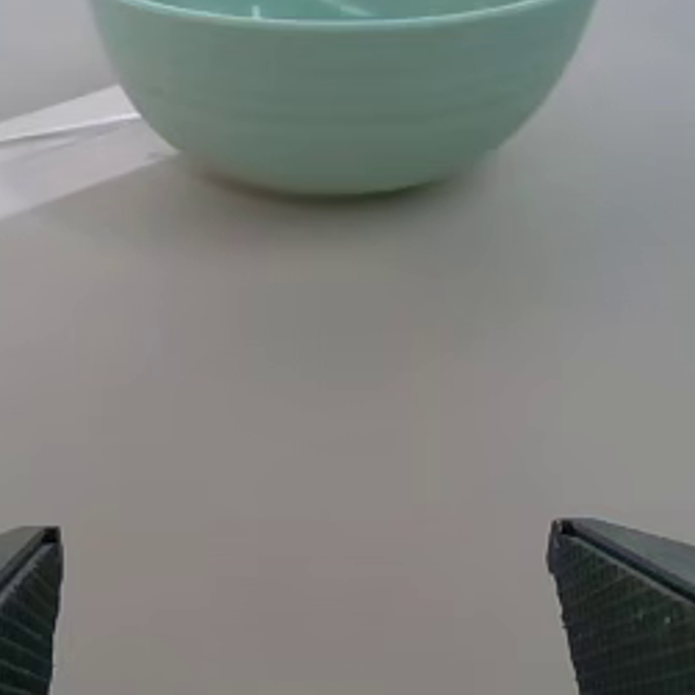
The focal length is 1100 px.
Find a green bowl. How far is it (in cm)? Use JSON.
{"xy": [433, 29], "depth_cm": 25.3}
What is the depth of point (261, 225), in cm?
30.3
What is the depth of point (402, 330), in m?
0.256
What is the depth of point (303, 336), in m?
0.256
